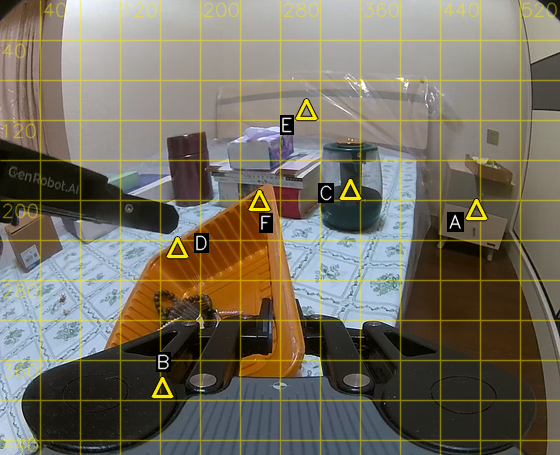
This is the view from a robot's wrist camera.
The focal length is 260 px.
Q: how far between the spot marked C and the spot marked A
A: 110.7 cm
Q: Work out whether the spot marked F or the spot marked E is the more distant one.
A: The spot marked E
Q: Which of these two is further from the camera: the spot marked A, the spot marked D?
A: The spot marked A
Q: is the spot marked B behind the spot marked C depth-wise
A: Nope
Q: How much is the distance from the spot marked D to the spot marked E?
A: 151.9 cm
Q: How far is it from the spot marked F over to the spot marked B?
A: 27.3 cm
